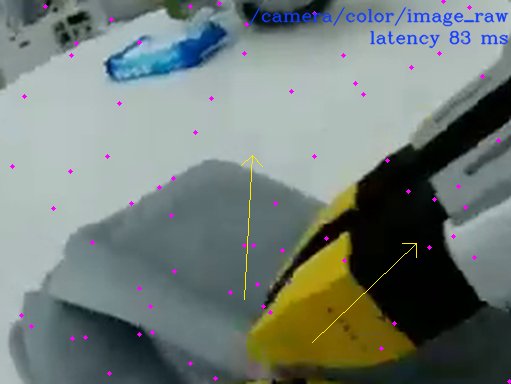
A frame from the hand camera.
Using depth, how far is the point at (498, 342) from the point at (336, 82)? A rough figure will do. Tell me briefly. About 0.31 m apart.
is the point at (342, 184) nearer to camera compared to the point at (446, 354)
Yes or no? no
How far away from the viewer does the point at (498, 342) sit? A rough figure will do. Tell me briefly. Depth: 0.15 m.
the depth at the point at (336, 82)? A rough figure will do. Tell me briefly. Approximately 0.40 m.
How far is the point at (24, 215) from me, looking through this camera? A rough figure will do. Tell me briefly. Looks like 0.33 m.
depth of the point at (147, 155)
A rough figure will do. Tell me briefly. About 0.36 m.
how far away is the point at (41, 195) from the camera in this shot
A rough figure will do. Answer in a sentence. The depth is 0.35 m.
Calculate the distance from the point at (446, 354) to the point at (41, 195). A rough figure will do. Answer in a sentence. They're about 0.36 m apart.
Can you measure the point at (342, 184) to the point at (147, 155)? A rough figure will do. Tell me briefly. 0.18 m or so.
